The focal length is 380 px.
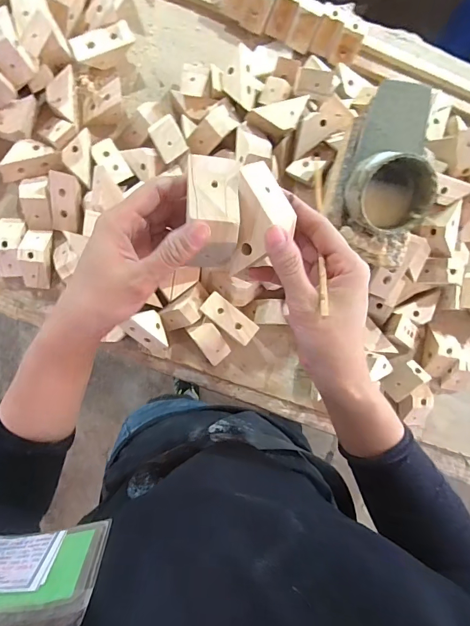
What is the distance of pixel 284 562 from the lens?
0.221 meters

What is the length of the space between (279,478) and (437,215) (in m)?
0.441

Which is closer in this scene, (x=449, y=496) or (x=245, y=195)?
(x=245, y=195)

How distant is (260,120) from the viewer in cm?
52.9

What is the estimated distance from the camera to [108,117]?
0.554 metres

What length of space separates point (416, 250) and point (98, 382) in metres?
1.102

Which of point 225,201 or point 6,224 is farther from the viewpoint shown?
point 6,224

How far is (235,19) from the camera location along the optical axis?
0.602 m

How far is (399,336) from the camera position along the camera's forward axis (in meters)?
0.605

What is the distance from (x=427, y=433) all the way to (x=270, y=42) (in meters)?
0.681

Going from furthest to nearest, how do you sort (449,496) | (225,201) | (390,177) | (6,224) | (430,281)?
1. (430,281)
2. (6,224)
3. (390,177)
4. (449,496)
5. (225,201)

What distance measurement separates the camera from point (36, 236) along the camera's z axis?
54.2 cm

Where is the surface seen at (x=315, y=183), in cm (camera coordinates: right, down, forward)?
(11.3, -18.5, 55.6)

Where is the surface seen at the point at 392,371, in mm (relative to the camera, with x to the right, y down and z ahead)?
(239, 89, 603)

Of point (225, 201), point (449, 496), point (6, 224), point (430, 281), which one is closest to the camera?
point (225, 201)

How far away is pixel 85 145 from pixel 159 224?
32.2cm

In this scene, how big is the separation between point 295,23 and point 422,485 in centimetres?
65.5

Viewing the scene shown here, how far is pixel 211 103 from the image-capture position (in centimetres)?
57.0

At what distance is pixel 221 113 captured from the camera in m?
0.537

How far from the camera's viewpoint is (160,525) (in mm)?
224

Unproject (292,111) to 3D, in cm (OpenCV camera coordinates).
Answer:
(7.6, -27.2, 52.4)

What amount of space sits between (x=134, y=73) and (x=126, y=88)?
30mm
